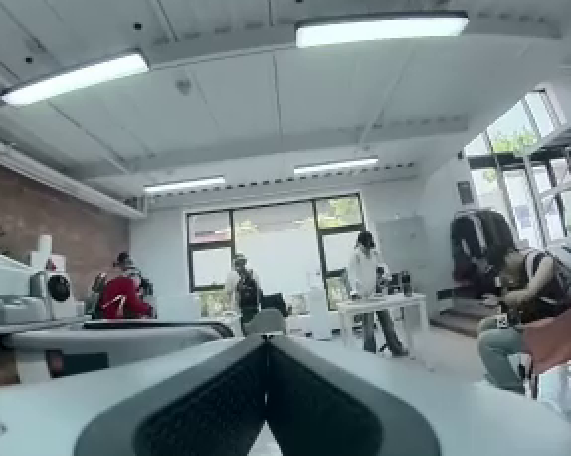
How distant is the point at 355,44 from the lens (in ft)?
7.459

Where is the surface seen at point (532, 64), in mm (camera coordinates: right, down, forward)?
(2631, -1632, 2419)

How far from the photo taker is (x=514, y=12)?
74.06 inches

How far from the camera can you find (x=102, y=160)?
149.45 inches

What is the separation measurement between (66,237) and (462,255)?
659.7cm

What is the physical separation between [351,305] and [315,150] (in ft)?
6.558

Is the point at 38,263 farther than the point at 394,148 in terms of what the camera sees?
No

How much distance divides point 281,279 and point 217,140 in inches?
102.99

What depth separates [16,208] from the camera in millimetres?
2920

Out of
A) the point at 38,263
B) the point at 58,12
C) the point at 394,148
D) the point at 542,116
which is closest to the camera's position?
the point at 58,12

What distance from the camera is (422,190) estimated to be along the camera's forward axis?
5.518 m

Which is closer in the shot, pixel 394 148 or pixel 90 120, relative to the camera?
pixel 90 120

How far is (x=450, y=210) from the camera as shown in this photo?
5.466 metres

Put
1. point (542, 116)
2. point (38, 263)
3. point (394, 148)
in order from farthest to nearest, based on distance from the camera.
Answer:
point (542, 116) → point (394, 148) → point (38, 263)

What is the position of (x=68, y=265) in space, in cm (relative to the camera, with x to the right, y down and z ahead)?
(-309.4, 61.1, 379.3)

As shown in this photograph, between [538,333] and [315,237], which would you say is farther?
[315,237]

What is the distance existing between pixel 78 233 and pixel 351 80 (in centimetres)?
433.7

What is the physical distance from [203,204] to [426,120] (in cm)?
382.2

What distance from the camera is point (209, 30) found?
193.6 cm

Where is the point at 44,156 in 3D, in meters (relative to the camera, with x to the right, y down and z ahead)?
(-3.247, -0.895, 3.334)

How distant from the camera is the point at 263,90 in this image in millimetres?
2804

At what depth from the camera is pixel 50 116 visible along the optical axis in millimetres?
2569

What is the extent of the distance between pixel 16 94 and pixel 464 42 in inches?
149.35
